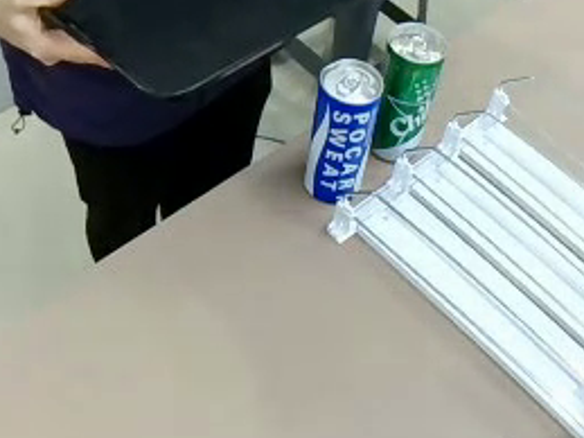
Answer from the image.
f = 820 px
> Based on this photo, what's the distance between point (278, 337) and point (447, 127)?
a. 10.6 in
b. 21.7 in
a. 10.6 in
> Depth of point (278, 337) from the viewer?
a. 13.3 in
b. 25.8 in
b. 25.8 in
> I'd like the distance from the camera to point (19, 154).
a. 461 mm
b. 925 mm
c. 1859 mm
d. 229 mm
c. 1859 mm
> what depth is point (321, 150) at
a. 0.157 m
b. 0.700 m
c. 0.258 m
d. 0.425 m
b. 0.700 m
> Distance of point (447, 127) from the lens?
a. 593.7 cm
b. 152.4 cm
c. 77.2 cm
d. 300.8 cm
c. 77.2 cm
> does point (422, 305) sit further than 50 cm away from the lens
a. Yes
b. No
a. Yes
